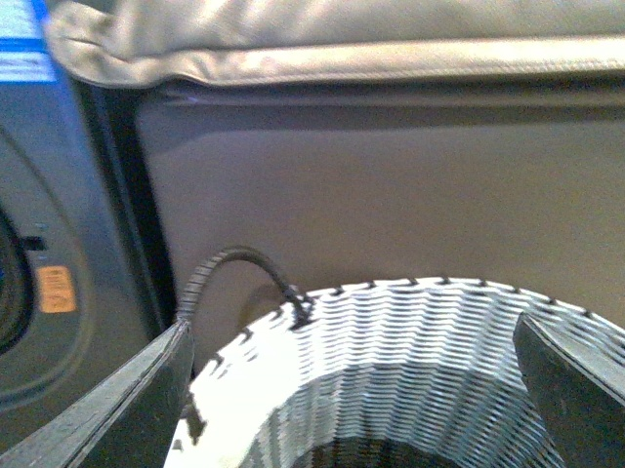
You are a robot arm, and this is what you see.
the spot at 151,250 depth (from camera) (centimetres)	42.2
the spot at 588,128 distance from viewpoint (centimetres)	32.2
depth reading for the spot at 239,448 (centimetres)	33.7
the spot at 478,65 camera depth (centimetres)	27.8
